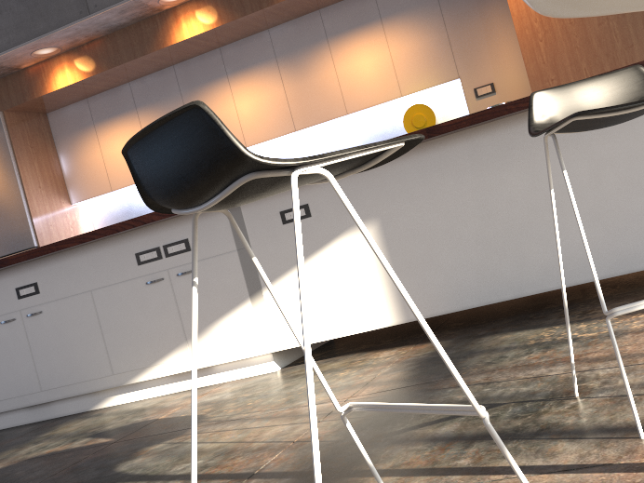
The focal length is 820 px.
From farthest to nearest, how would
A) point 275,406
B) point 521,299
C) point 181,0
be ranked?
1. point 181,0
2. point 521,299
3. point 275,406

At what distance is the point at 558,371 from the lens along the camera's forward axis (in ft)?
8.42

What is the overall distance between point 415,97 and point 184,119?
5751mm

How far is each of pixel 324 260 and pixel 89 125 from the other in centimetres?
442

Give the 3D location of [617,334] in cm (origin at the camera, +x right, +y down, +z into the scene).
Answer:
(104, 33, 287)

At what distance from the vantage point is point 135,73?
288 inches

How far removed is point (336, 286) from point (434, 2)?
3228 mm

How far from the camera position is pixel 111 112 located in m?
7.64

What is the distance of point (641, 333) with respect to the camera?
2776 millimetres

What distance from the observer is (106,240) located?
14.9 feet

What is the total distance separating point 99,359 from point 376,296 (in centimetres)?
169

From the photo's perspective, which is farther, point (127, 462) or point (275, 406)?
point (275, 406)

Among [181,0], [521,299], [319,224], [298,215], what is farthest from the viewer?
[181,0]

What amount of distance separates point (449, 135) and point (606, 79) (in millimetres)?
1615

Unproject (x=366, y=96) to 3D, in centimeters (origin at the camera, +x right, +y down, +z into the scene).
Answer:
(36, -118, 668)

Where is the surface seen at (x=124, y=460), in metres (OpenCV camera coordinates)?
(-0.73, 0.81, 3.09)

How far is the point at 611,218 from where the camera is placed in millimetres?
3523

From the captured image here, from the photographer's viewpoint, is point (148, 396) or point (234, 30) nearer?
point (148, 396)

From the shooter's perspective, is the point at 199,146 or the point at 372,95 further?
the point at 372,95

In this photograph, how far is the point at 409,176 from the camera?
12.6 ft

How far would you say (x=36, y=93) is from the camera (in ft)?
23.8

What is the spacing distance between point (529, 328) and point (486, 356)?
435mm

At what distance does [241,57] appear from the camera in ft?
23.2
